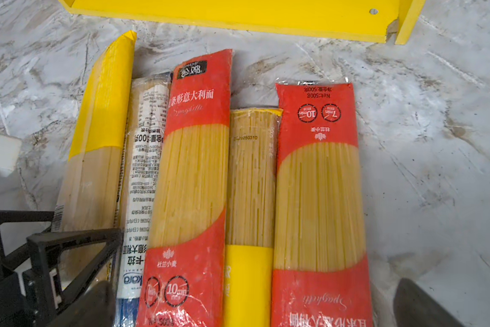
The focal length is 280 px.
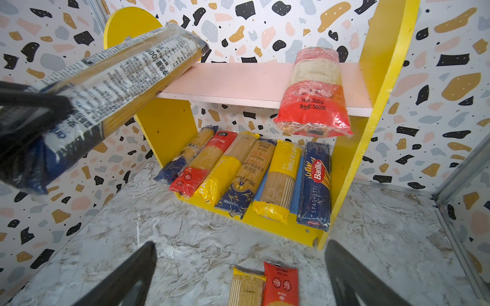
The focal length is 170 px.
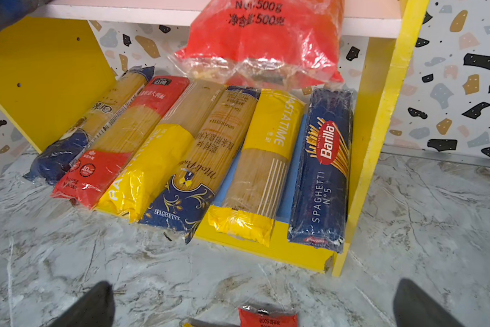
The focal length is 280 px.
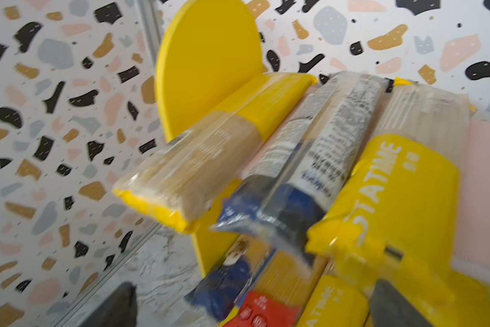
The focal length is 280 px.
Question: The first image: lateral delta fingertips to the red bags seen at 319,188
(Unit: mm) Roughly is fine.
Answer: My estimate is 63 millimeters right.

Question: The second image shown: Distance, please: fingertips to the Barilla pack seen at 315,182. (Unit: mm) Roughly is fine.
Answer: It measures 377 millimeters.

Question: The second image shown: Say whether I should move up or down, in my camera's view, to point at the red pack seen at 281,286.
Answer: Shift down, then it points at the red pack seen at 281,286.

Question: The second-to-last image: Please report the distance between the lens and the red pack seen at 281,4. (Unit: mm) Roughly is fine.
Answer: 135 millimeters.

